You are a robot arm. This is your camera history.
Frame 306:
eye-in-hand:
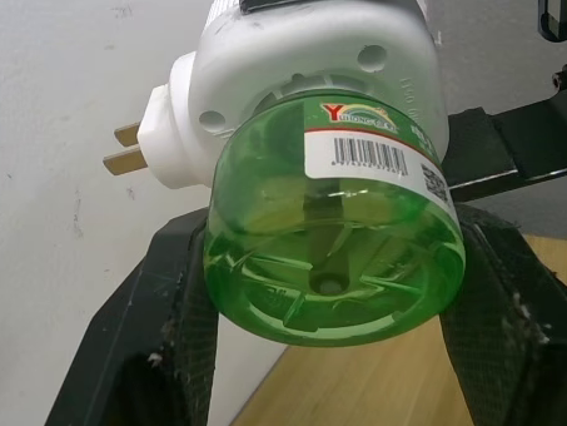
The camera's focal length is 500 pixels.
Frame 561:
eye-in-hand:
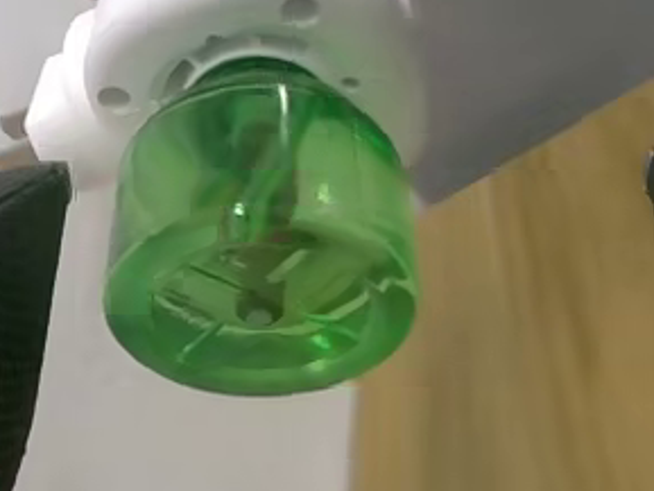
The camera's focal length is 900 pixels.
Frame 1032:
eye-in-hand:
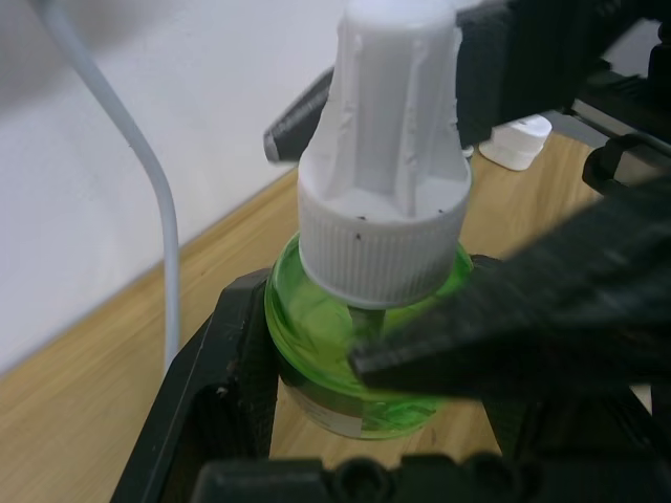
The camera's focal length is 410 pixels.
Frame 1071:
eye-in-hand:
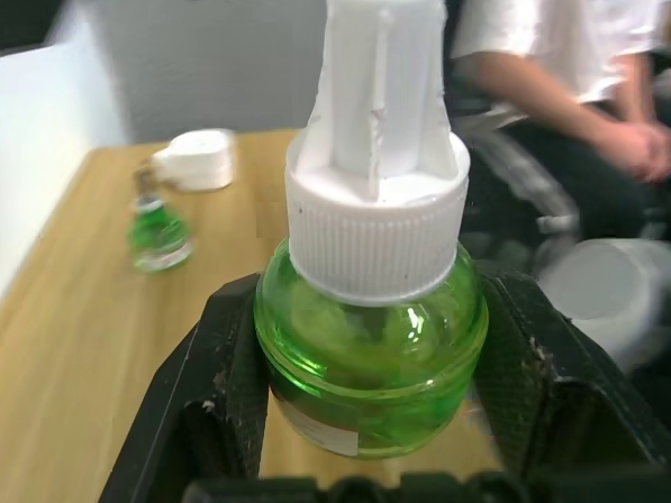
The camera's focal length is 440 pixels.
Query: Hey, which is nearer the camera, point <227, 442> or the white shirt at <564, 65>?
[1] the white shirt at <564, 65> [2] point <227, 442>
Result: [2]
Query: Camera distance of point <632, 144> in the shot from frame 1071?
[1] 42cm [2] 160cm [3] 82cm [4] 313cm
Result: [3]
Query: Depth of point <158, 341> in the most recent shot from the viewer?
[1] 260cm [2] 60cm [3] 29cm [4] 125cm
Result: [3]
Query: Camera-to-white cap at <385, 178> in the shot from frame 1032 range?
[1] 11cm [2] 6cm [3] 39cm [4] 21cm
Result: [2]
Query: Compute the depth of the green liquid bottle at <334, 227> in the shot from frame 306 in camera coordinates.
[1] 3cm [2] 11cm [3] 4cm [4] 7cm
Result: [4]
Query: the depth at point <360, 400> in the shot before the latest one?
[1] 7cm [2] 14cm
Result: [1]
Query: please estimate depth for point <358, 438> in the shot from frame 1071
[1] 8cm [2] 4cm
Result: [1]
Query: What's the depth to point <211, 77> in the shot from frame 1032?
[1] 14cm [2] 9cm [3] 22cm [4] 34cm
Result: [3]
